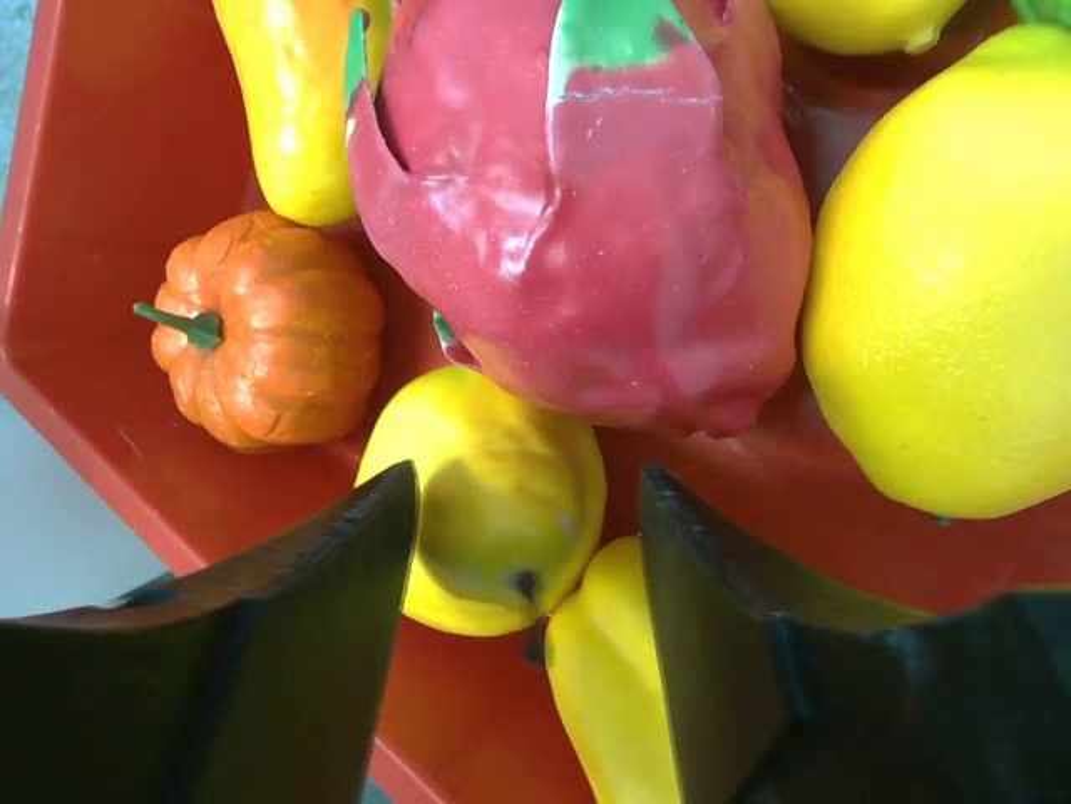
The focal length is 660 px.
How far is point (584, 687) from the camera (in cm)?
15.1
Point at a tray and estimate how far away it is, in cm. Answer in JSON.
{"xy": [84, 220], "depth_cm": 22.0}
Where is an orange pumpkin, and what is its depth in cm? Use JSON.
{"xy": [270, 352], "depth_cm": 19.9}
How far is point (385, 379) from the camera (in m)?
0.242
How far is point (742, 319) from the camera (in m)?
0.120
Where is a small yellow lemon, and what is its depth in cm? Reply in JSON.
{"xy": [487, 511], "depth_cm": 14.5}
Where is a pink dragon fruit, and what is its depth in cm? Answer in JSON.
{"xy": [586, 201], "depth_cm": 10.6}
